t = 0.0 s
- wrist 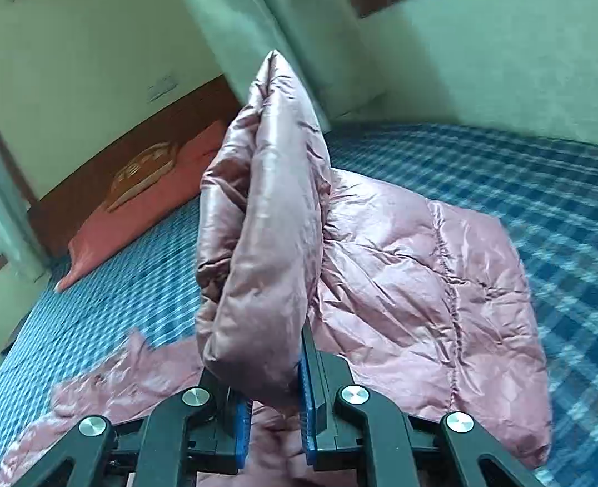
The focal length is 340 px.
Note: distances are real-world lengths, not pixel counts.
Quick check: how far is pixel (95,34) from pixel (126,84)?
About 1.2 feet apart.

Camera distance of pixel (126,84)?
4.8 feet.

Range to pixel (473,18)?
Its depth is about 1.3 feet.

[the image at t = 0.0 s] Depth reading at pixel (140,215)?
Roughly 3.9 feet.

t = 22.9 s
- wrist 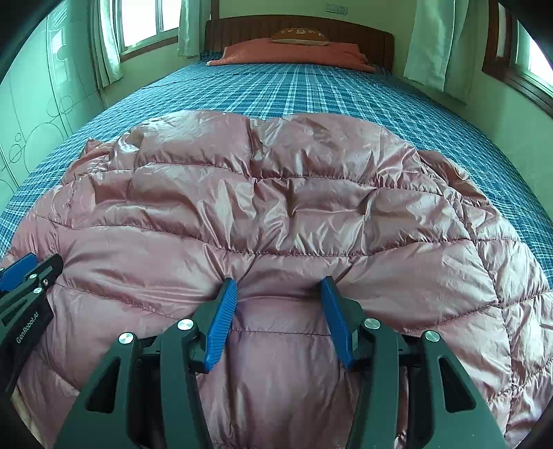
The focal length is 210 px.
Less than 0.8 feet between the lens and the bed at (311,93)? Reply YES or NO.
NO

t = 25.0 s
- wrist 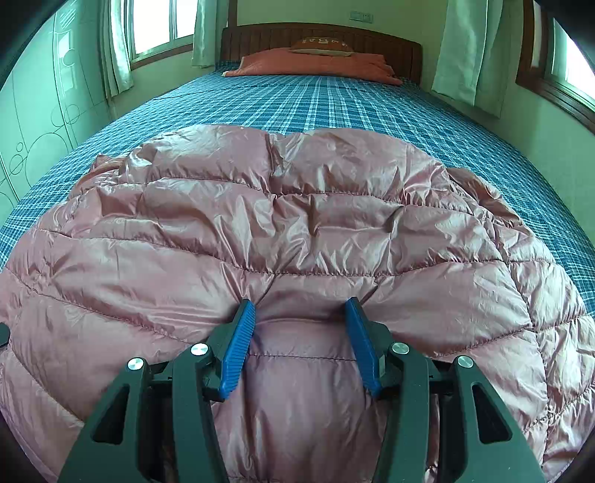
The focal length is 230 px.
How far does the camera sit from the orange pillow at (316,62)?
Somewhere near 3.0 feet.

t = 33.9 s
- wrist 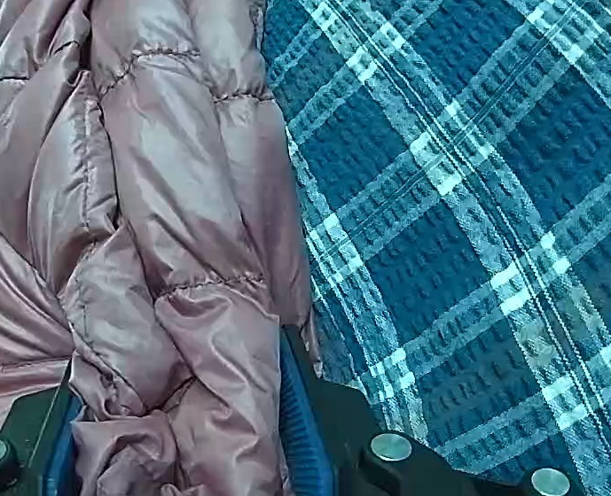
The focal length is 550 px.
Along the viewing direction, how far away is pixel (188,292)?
Looks like 0.4 feet.

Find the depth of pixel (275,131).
I'd estimate 0.4 feet.

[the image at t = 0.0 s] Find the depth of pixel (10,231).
Roughly 4.2 feet from the viewpoint.

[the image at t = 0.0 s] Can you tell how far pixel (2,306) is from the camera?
It's roughly 5.0 feet from the lens.

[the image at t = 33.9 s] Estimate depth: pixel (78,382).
Approximately 0.3 feet.

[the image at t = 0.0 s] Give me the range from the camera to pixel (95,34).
I'd estimate 4.2 feet.

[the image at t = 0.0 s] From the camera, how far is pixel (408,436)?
Roughly 0.2 feet from the viewpoint.

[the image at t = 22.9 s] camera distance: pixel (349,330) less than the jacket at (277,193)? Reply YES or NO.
YES

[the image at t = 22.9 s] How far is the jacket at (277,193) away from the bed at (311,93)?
Close to 1.3 feet.

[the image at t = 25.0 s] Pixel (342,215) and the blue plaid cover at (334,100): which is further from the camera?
The blue plaid cover at (334,100) is farther.

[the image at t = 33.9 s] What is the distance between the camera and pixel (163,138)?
0.4 feet from the camera.

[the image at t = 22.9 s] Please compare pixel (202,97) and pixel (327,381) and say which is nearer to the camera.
I'd say pixel (327,381).

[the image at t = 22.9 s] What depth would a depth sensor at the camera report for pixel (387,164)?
0.5 feet, roughly.

